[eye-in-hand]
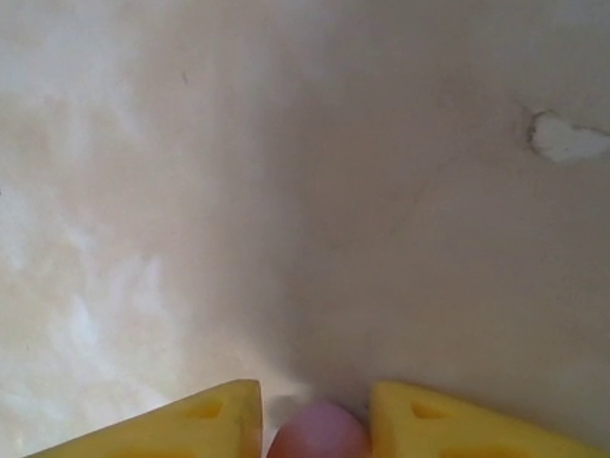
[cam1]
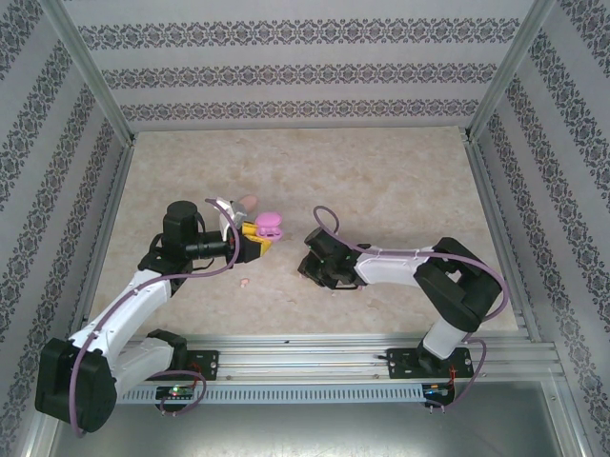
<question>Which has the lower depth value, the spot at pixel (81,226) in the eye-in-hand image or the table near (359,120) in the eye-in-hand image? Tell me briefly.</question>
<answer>The closer one is the table near (359,120) in the eye-in-hand image.</answer>
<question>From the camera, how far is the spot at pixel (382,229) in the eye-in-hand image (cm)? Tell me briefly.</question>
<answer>Roughly 8.1 cm.</answer>
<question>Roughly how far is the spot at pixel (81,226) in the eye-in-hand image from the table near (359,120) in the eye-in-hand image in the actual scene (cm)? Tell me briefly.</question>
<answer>Approximately 7.0 cm.</answer>
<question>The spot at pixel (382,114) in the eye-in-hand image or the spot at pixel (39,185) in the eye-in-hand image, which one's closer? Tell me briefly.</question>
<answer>The spot at pixel (382,114) in the eye-in-hand image is in front.</answer>
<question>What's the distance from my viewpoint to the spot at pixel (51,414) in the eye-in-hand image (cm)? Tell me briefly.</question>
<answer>It's 15.8 cm away.</answer>
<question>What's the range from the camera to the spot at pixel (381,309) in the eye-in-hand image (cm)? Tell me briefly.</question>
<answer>That's 8.6 cm.</answer>
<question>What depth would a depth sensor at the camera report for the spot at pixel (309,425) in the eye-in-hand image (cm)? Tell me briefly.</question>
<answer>Close to 9.3 cm.</answer>
